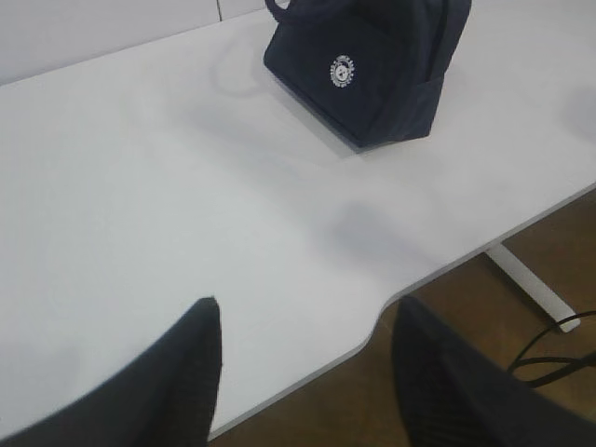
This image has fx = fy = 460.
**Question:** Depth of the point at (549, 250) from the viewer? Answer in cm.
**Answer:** 139.7

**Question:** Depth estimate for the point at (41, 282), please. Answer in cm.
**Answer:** 47.2

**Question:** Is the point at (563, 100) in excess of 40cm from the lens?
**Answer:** yep

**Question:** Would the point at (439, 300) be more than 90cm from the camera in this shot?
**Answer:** yep

